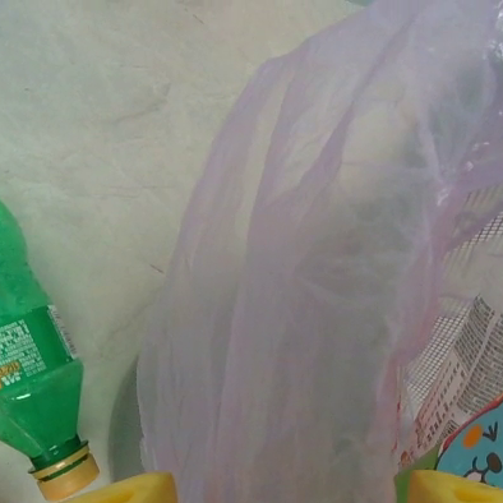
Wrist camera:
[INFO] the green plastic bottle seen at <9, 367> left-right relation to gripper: left
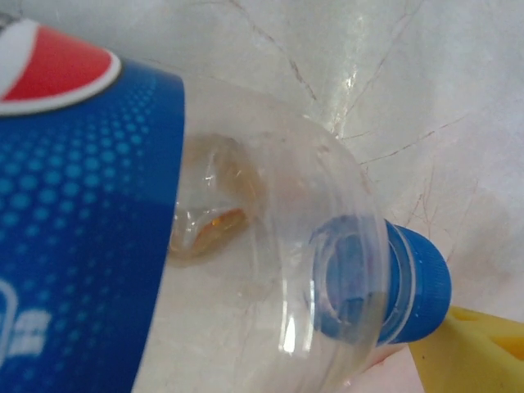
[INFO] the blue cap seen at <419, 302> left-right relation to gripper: right
